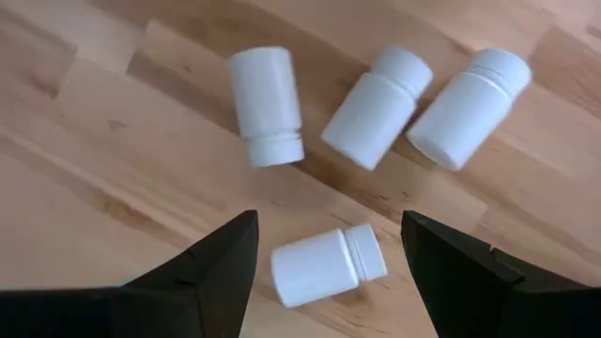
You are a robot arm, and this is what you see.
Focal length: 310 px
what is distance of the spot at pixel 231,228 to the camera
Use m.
Looks like 0.089 m.
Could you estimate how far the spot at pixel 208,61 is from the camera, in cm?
Depth: 21.6 cm.
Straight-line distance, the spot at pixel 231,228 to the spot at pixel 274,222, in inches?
Estimated: 5.4 in.
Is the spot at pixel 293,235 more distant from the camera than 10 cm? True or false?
True
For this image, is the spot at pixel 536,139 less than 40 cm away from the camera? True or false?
True
